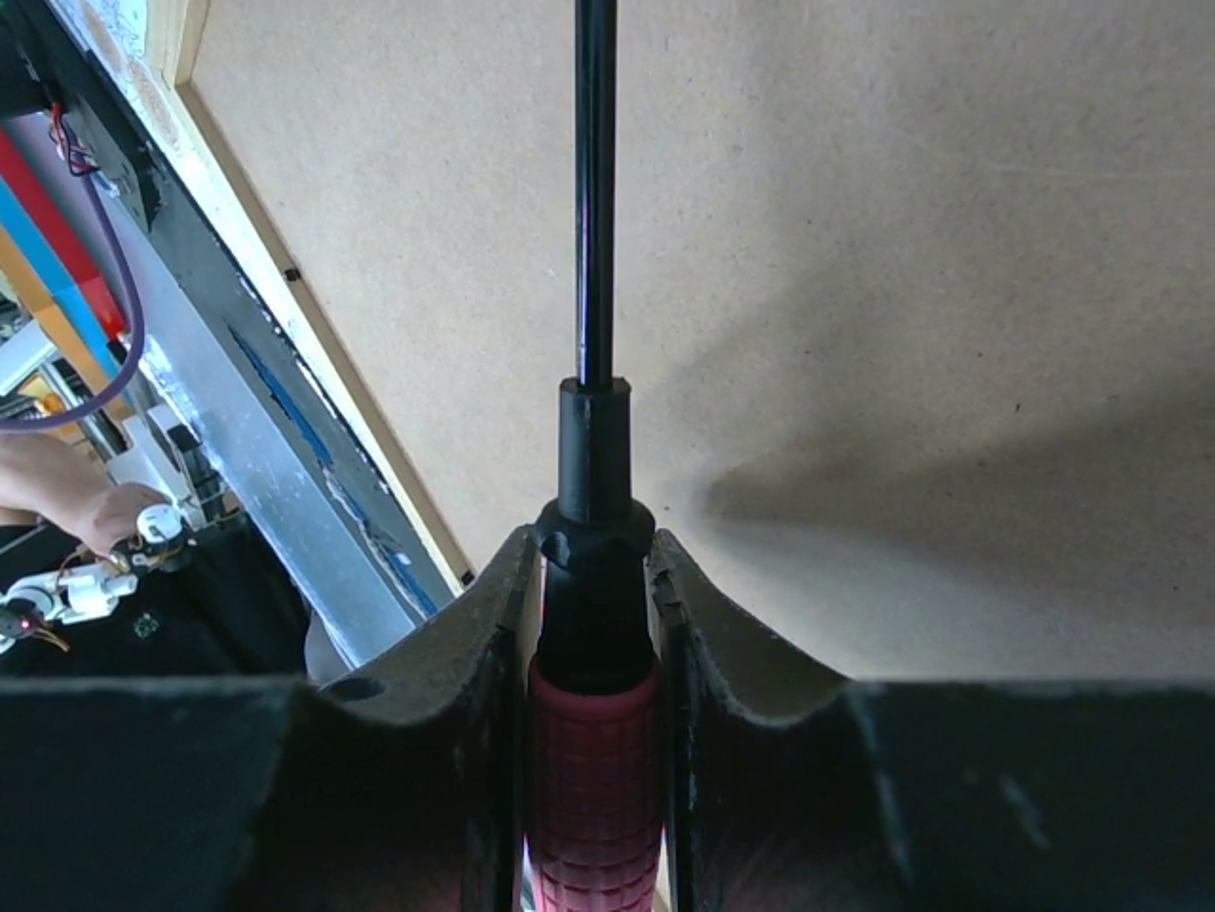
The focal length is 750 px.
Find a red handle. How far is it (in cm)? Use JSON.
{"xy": [597, 774], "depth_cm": 10.4}
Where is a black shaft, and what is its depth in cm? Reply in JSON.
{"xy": [593, 86], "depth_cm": 8.6}
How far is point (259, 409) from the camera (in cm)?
45.6
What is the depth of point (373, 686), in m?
0.076
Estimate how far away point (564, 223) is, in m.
0.133
